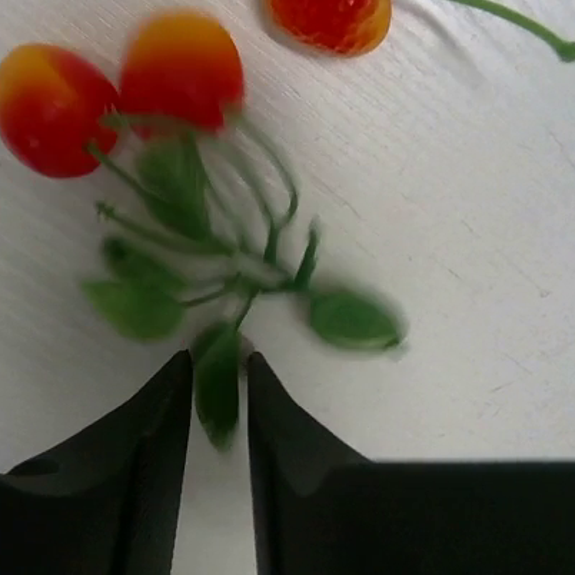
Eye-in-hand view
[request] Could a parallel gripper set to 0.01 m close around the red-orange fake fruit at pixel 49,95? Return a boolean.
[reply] false
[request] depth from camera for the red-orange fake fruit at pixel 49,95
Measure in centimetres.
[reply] approximately 10.7 cm
